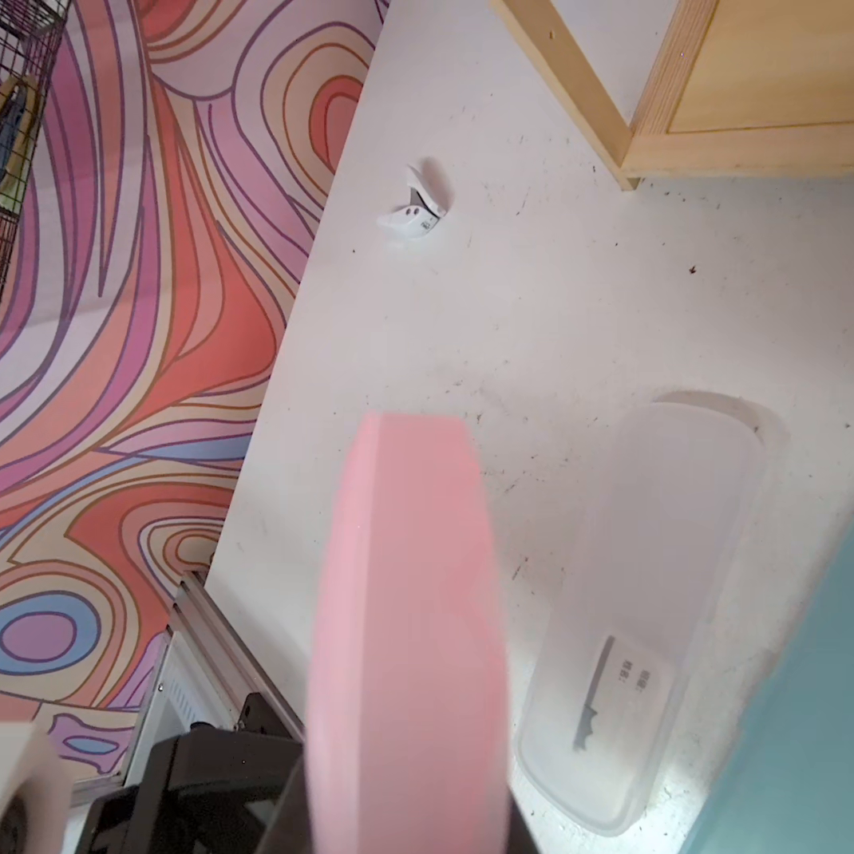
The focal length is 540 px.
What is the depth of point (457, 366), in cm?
42.1
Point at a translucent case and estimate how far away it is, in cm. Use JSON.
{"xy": [646, 596], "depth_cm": 29.6}
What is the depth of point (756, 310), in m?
0.284
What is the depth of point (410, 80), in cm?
52.3
